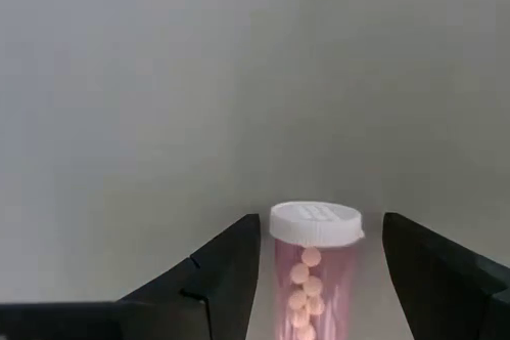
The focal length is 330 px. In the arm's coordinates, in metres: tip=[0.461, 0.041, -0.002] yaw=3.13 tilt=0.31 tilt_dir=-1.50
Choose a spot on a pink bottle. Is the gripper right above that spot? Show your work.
Pink bottle: pixel (316, 231)
Going straight down, the gripper lands at: (328, 232)
Gap right in the picture ≈ -0.005 m
Gap up in the picture ≈ 0.005 m
Picture right, in the arm's axes = (cos(yaw), sin(yaw)) = (cos(3.13), sin(3.13)) = (-1.000, 0.012)
Picture up, in the arm's axes = (-sin(yaw), cos(yaw)) = (-0.012, -1.000)
Move = gap right × picture right + gap up × picture up = -0.005 × (-1.000, 0.012) + 0.005 × (-0.012, -1.000) = (0.005, -0.005) m
Goal = tip + move = (0.461, 0.041) + (0.005, -0.005) = (0.466, 0.036) m
Length of the move = √(0.005² + (-0.005)²) = 0.007 m
Lined up (within 0.02 m)? 0.007 < 0.02, so yes
